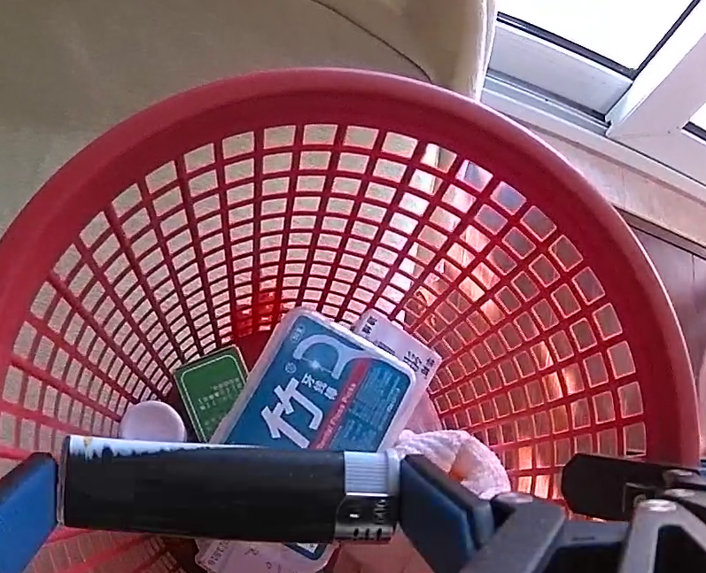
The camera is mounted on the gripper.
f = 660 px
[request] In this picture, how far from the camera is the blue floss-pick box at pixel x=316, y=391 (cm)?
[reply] 22.5 centimeters
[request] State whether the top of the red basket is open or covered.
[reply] The top of the basket is open, so the items inside can be seen.
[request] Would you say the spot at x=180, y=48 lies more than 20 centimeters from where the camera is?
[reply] Yes
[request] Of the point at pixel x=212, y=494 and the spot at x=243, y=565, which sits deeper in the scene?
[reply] The spot at x=243, y=565
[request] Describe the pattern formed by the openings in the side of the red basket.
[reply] The openings form a grid of roughly rectangular holes.
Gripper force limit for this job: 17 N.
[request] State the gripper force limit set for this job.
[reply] The gripper force limit is 17 N.
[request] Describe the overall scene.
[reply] A gripper holds a dark cylindrical object over a red plastic basket. Inside the basket are a blue box with white lettering, a green card-like item, a round pale object and some other things. A pale surface lies behind it at the left, and a white-framed window is at the upper right.
